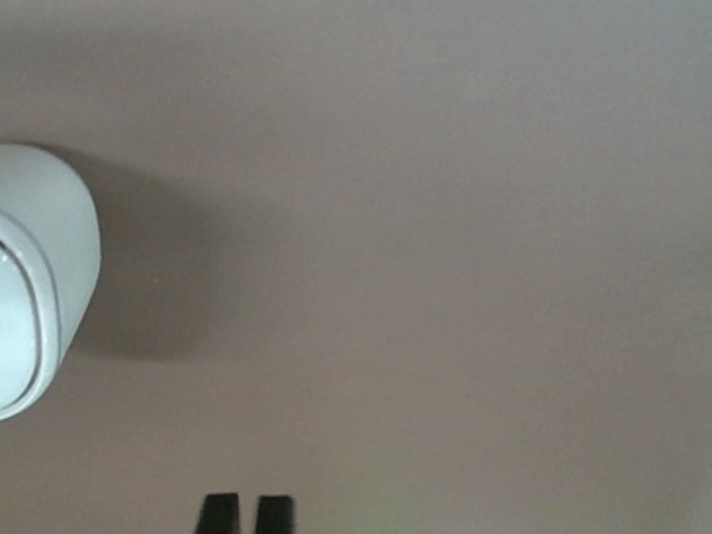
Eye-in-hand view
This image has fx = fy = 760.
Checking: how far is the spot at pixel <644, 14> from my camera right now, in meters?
Roughly 0.463 meters from the viewpoint.
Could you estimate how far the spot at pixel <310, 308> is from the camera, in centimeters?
I'd say 53.1 centimeters.
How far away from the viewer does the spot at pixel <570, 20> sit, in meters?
About 0.461 meters.
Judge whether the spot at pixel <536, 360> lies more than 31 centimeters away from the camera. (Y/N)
Y
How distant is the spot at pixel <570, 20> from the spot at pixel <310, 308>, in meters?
That's roughly 0.250 meters.
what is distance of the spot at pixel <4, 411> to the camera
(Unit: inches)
Roughly 15.6 inches from the viewpoint.
